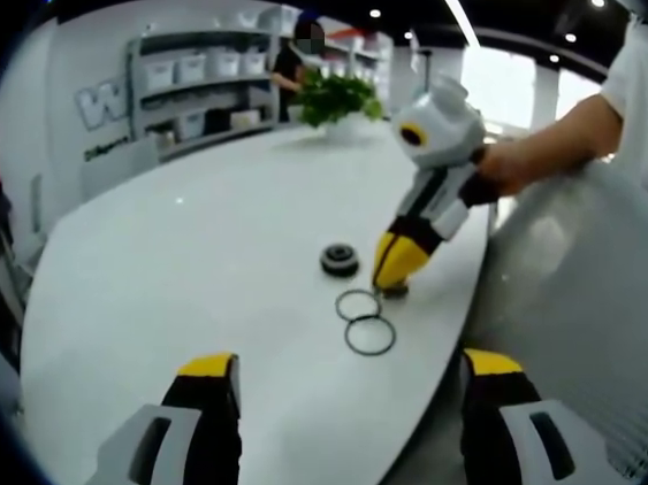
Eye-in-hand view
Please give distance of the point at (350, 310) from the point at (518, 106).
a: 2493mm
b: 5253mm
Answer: b
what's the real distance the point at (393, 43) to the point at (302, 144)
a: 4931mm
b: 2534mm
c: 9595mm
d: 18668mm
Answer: a
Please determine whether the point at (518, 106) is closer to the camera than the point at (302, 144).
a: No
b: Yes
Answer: a
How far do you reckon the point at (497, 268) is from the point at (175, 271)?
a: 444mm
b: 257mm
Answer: a
